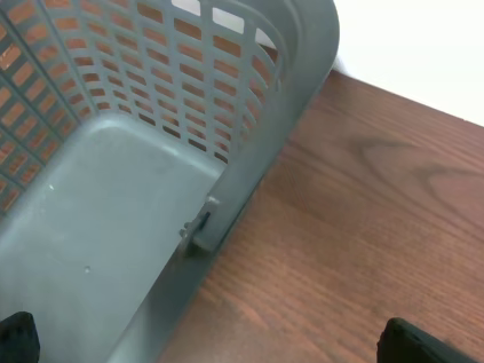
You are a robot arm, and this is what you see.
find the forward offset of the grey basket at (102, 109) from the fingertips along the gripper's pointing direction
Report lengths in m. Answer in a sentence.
Only counting the approach direction, the grey basket at (102, 109) is forward of the fingertip plane by 0.392 m.
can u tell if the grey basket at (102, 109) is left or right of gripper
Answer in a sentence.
Aligning the TCP with the grey basket at (102, 109) requires a shift to the left.
